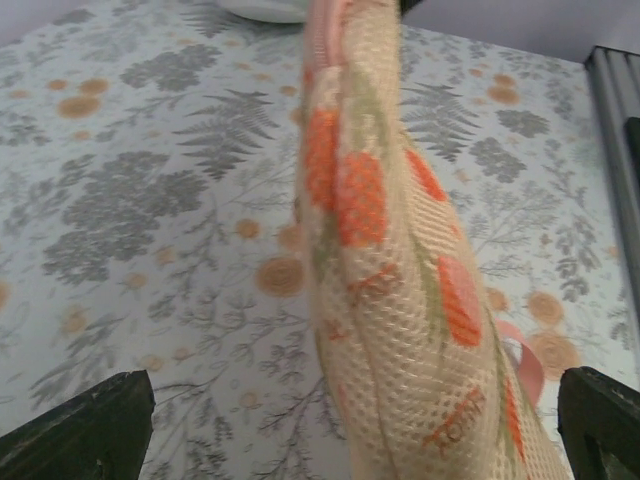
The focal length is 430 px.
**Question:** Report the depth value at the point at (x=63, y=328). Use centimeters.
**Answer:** 29.3 cm

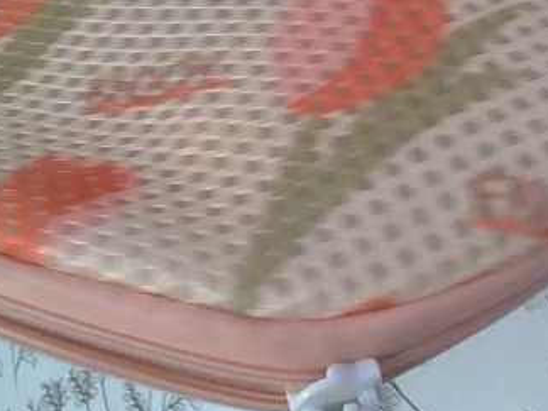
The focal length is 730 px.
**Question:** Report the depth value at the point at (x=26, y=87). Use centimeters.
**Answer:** 10.8 cm

